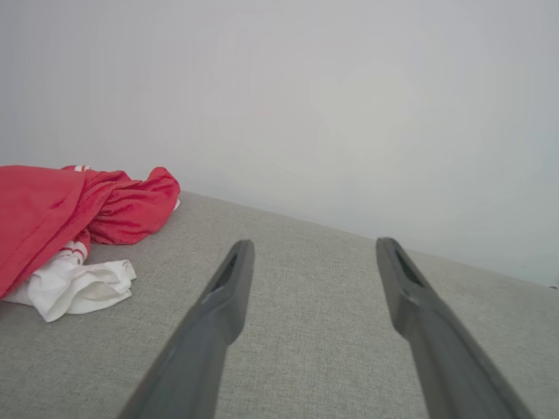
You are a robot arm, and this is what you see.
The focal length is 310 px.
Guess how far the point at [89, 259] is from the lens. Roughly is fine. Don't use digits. Thirty-two centimetres.
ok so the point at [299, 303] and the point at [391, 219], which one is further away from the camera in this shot The point at [391, 219].
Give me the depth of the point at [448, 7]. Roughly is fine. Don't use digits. Forty-six centimetres.
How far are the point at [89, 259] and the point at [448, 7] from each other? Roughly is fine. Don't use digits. Sixty-two centimetres.
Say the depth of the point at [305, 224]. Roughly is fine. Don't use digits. Forty-five centimetres.
